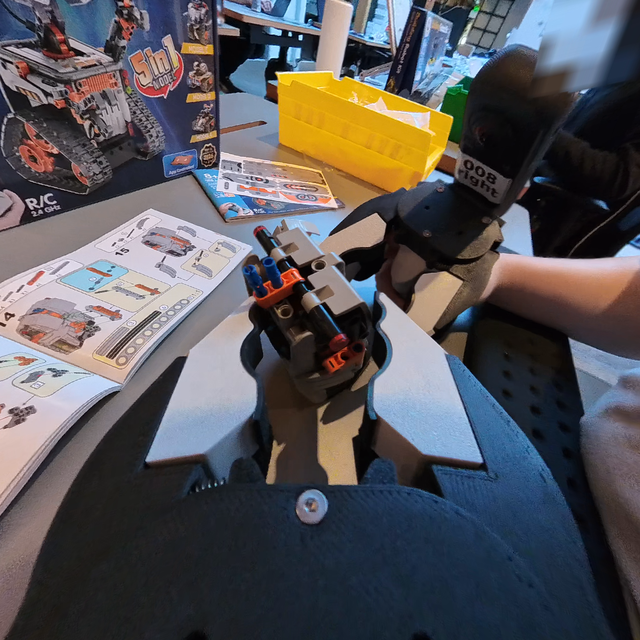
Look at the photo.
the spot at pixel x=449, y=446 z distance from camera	0.064 m.
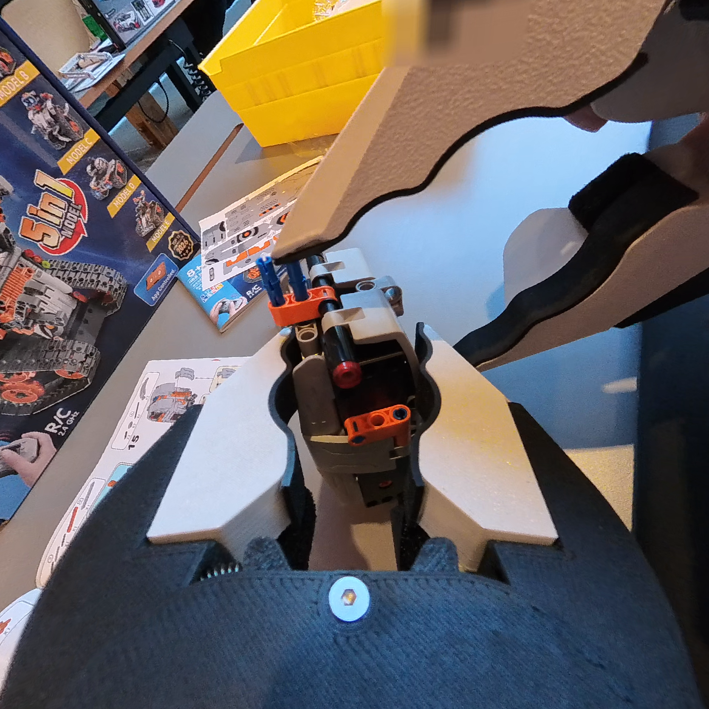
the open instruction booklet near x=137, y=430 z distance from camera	0.287 m.
